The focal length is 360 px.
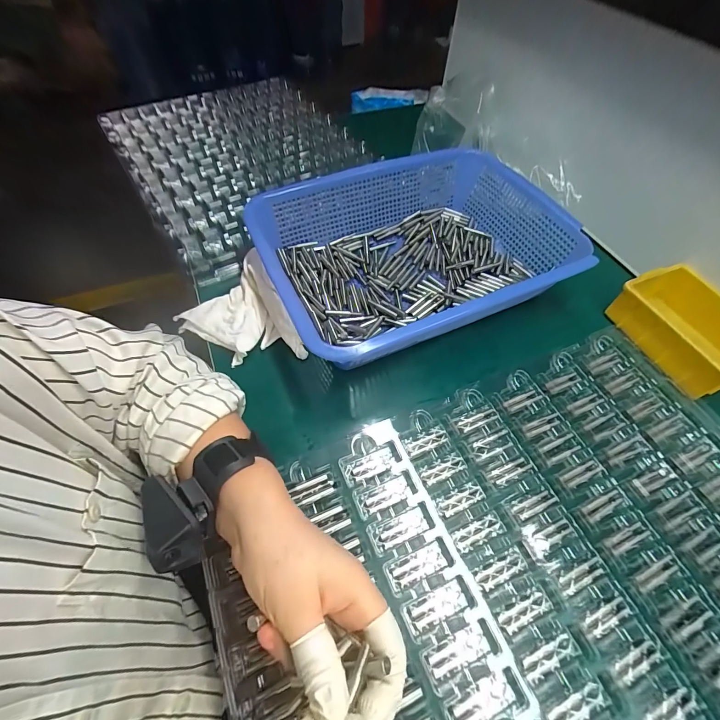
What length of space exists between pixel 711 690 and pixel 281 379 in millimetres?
426

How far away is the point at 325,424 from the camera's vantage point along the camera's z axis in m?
0.374

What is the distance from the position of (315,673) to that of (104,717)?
0.170m

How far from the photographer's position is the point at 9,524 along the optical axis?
19.2 centimetres

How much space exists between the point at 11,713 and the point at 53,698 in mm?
23

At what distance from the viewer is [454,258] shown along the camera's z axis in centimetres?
49.0

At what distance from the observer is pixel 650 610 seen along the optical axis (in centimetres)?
28.1

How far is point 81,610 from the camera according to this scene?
0.745ft

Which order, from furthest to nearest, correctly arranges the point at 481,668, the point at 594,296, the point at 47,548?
1. the point at 594,296
2. the point at 481,668
3. the point at 47,548

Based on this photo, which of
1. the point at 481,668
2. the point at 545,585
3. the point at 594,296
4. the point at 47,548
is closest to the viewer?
the point at 47,548

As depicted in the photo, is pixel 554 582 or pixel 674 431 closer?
pixel 554 582

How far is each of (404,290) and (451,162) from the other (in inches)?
8.62

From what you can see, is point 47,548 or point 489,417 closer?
point 47,548

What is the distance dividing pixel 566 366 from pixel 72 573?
0.468 meters

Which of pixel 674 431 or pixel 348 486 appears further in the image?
pixel 674 431

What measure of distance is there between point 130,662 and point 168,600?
1.64 inches

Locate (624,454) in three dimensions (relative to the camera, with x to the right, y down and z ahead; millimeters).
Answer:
(263, 94, 354)

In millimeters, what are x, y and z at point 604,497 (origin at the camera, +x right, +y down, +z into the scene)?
(226, 128, 329)

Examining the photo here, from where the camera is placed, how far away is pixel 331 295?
45.8 cm

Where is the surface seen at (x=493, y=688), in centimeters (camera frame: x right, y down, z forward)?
(9.5, 23.3, 25.3)

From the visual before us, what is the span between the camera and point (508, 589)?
0.939ft

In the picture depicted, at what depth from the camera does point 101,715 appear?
230 mm

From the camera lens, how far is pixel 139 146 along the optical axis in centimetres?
61.2
